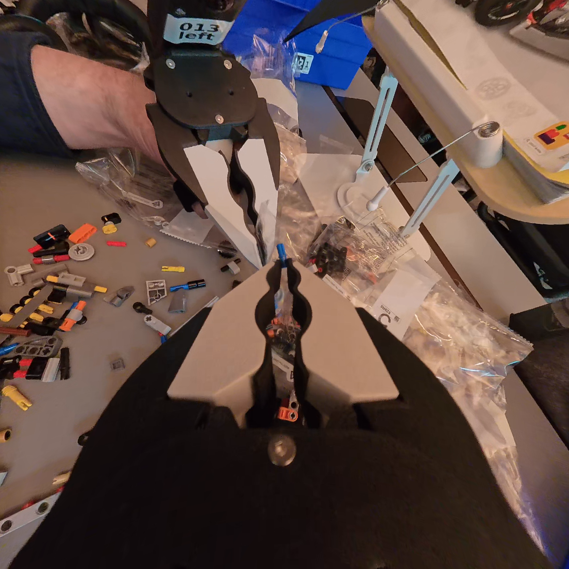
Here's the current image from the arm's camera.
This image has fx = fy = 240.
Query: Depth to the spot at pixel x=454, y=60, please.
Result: About 19.0 cm
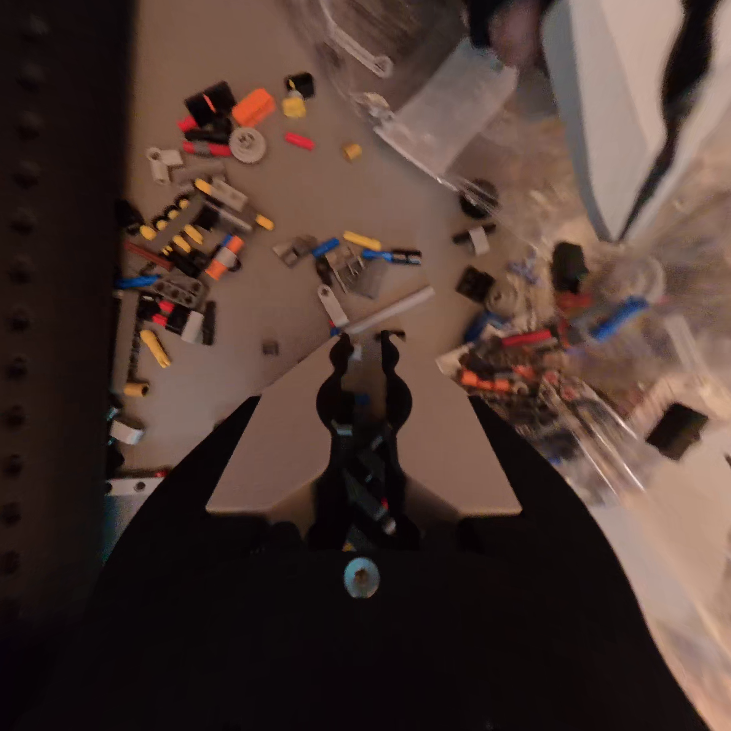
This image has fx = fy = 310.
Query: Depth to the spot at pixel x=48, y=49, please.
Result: About 14.1 cm
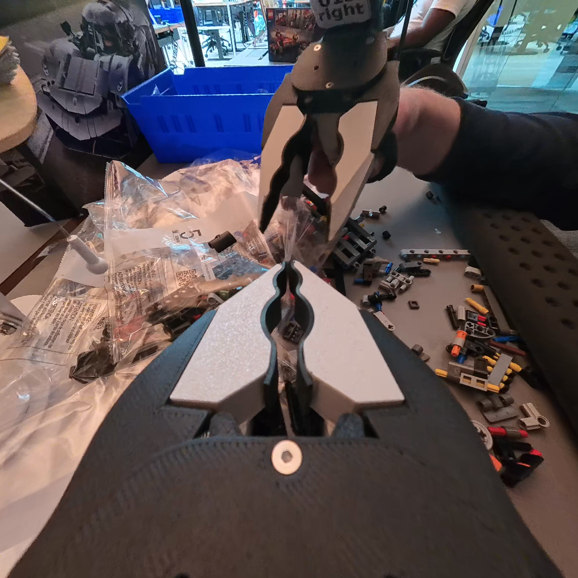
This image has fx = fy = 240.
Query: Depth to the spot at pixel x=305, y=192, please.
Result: About 26.9 cm
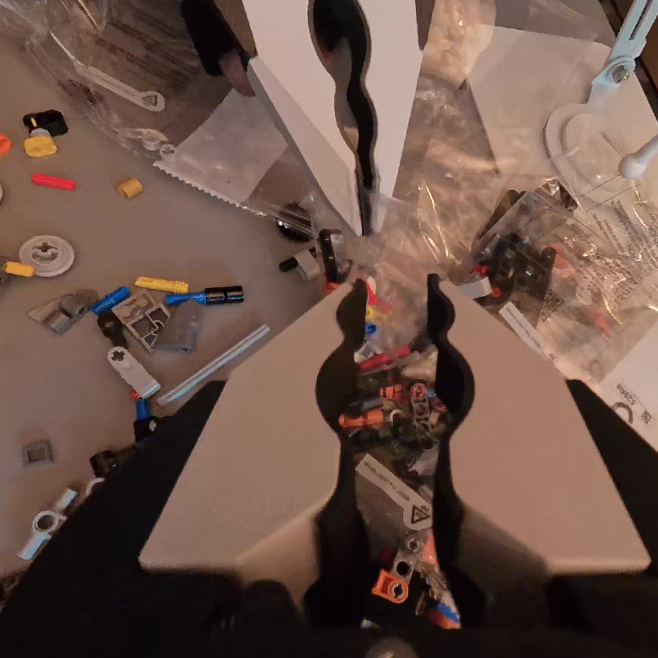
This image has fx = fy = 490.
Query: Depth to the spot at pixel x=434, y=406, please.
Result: About 20.2 cm
